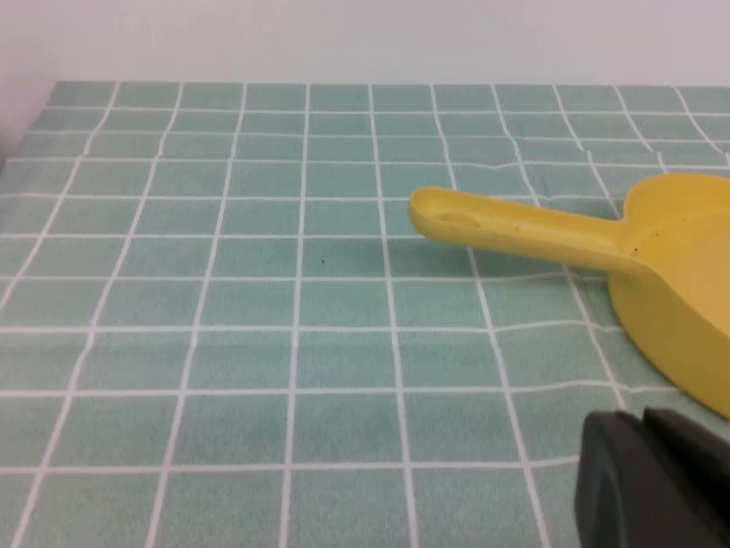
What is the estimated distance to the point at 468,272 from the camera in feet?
1.346

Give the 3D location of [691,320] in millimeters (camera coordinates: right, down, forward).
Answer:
(146, 21, 319)

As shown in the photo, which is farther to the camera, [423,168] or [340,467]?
[423,168]

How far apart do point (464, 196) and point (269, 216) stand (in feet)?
0.505

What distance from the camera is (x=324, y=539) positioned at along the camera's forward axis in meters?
0.275

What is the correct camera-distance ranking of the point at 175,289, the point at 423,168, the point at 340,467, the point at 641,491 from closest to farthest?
1. the point at 641,491
2. the point at 340,467
3. the point at 175,289
4. the point at 423,168

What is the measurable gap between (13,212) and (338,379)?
247 millimetres

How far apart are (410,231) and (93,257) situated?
0.619 ft

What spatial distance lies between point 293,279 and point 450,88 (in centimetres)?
28.5

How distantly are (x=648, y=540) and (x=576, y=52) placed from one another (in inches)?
23.11

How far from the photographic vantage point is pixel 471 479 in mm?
299

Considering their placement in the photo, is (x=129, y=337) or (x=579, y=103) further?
(x=579, y=103)

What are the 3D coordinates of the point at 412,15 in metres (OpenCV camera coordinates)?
(0.038, -0.207, 0.575)

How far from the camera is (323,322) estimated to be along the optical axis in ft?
1.225

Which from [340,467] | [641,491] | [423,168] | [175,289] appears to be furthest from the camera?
[423,168]

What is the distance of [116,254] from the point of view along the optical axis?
1.359 ft

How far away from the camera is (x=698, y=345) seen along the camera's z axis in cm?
32.0

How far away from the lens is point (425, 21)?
0.578 meters

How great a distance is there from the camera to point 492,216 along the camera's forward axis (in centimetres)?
33.8

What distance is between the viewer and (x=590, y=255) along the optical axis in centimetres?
34.2

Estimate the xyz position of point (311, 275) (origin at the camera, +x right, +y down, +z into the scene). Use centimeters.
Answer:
(-3.1, 0.1, 40.5)

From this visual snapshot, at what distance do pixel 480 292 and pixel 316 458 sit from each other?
143 millimetres

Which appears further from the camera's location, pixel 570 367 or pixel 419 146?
pixel 419 146
